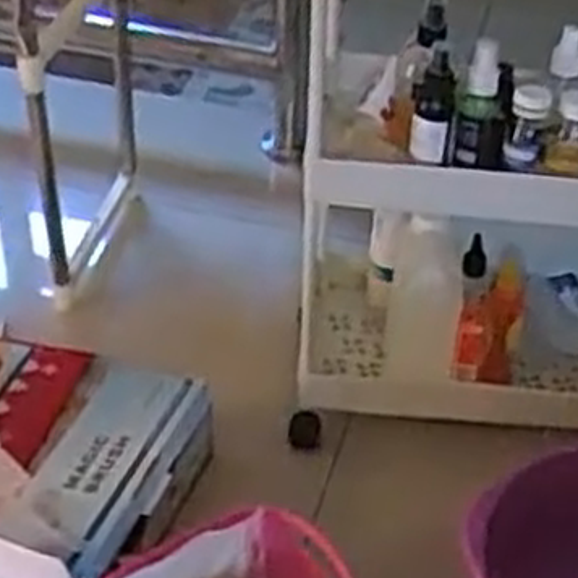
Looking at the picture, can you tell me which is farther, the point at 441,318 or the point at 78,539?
the point at 441,318

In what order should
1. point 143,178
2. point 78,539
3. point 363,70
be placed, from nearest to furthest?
point 78,539 → point 363,70 → point 143,178

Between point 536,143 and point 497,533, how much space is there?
0.40m

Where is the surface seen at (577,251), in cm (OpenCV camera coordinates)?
(32.8, -4.2, 136.8)

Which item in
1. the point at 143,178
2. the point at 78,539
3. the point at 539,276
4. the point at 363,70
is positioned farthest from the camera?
the point at 143,178

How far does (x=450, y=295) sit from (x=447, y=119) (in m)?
0.23

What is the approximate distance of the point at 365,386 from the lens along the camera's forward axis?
51.13 inches

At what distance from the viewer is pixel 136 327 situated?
155.2 cm

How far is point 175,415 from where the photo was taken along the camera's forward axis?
1.21m

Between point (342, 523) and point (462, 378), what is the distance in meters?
0.21

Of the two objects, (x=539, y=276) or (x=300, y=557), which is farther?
(x=539, y=276)

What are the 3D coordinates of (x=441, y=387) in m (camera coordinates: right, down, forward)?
(0.160, 0.104, 1.279)

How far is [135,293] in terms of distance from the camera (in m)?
1.61

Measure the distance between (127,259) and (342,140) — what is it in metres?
0.54

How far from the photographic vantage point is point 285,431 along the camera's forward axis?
1347 mm

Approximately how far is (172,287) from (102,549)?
553mm

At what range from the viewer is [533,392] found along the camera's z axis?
1.27 meters

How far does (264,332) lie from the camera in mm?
1452

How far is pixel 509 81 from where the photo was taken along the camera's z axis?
108.7 cm

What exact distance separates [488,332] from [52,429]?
1.499ft

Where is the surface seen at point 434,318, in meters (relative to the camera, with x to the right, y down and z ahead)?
(0.151, 0.030, 1.262)

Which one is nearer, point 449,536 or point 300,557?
point 300,557

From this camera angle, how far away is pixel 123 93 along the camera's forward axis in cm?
186.1
